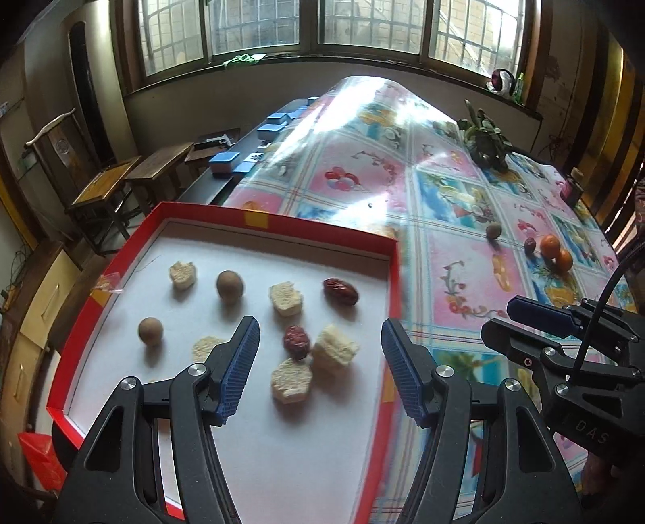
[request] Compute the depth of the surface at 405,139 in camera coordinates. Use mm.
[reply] It's 388 millimetres away.
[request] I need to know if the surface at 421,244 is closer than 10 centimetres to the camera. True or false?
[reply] false
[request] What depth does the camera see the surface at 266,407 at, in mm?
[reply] Somewhere near 146 millimetres.
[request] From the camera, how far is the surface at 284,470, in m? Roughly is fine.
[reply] 0.12 metres.
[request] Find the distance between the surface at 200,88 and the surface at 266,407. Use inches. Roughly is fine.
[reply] Approximately 64 inches.
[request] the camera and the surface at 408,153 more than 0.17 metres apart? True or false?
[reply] true
